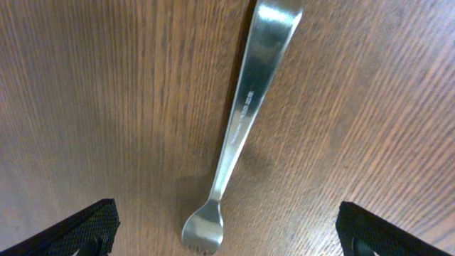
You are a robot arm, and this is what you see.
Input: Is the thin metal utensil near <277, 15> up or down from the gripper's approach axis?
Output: up
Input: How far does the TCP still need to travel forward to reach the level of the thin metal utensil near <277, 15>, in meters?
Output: 0.035 meters
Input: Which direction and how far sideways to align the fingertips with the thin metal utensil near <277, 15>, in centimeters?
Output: 2.2 centimeters right
